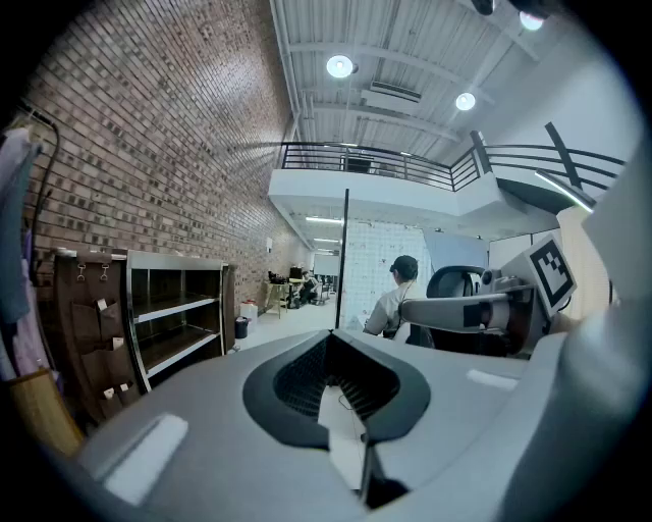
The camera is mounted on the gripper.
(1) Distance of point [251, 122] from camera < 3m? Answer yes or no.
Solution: yes
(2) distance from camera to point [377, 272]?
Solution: 2.11m
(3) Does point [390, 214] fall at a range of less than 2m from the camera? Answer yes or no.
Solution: no
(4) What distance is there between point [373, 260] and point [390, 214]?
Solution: 1.78m
